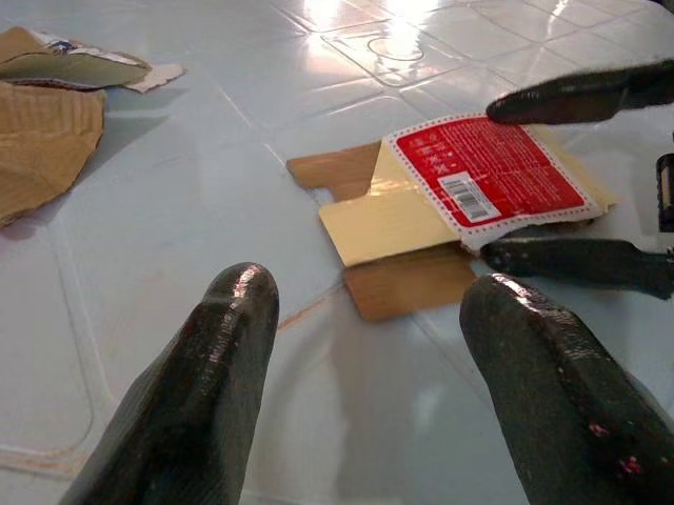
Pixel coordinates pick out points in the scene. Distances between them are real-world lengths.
- How far are the point at (323, 73) and the point at (259, 67) from each other? A rough figure will do.
- 44 millimetres
- How far are the point at (306, 168) and the point at (206, 248) from each other? A rough figure will do.
- 68 millimetres
- How far are the point at (573, 200) and the point at (106, 51) from each other? A rough figure will do.
- 292 millimetres
- What distance is the point at (106, 51) from the camera at? A rough figure will do.
- 277 millimetres
- Work out which of the point at (323, 73) and the point at (278, 465) is closer to the camera.
- The point at (278, 465)
- Between the point at (206, 248) and the point at (306, 168), which is further from where the shot was taken?
- The point at (306, 168)
- the depth at the point at (573, 200)? A rough figure will do.
- 207 millimetres
- quick q: the point at (259, 67) under 100 millimetres from the cam?
- Nope
